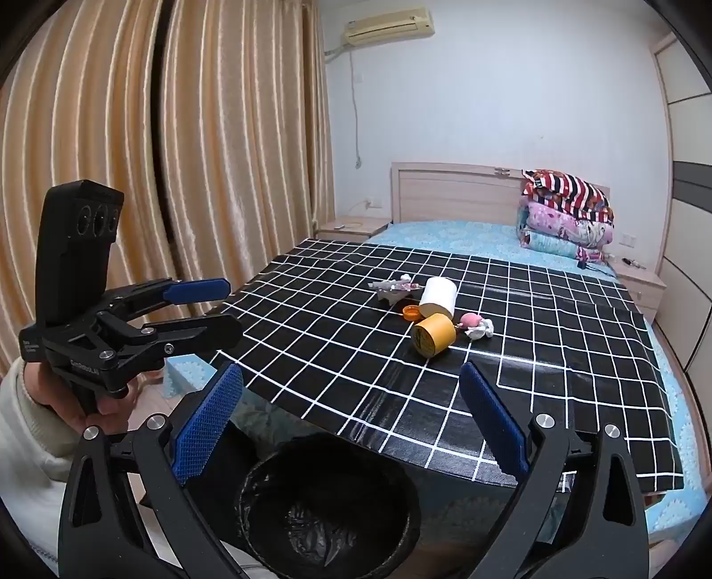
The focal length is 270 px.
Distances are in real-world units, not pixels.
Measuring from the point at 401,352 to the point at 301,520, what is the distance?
36.7 centimetres

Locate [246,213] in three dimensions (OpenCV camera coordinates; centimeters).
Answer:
(-69.0, -48.9, 158.8)

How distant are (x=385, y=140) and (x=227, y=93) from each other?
4.337ft

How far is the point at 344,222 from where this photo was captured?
2.31m

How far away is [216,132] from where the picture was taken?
1.27 metres

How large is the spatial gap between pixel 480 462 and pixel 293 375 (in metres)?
0.25

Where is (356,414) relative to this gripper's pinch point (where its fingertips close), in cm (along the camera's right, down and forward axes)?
(0.0, 9.8, 14.8)

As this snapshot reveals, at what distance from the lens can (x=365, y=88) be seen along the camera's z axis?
188.6 centimetres

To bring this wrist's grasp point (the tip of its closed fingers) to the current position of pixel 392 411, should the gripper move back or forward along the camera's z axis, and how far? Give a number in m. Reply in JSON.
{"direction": "forward", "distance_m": 0.147}

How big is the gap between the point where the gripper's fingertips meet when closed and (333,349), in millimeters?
255

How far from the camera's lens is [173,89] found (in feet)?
2.92

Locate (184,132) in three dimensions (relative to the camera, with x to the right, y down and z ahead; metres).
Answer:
(-0.944, -0.869, 1.100)

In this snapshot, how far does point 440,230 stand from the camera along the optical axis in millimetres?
1830

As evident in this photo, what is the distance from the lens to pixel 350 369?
341mm

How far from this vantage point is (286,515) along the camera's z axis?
1.181ft

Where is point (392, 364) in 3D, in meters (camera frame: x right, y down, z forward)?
(0.047, 0.095, 0.341)

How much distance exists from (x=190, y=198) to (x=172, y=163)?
0.796 ft

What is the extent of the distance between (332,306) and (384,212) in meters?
2.00

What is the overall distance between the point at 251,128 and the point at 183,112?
0.50m

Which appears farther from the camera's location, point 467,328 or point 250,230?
point 250,230

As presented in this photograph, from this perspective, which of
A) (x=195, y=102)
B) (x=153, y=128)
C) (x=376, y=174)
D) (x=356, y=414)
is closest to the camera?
(x=356, y=414)

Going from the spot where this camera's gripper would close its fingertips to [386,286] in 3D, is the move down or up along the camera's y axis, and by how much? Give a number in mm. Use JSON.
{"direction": "up", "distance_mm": 44}

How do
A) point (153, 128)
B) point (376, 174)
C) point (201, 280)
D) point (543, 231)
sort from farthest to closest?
point (376, 174) > point (543, 231) > point (153, 128) > point (201, 280)

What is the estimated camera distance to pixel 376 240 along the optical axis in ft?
5.67

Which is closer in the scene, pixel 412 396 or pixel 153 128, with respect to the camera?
pixel 412 396

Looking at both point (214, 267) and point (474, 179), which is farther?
point (474, 179)

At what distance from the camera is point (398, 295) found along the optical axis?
458mm
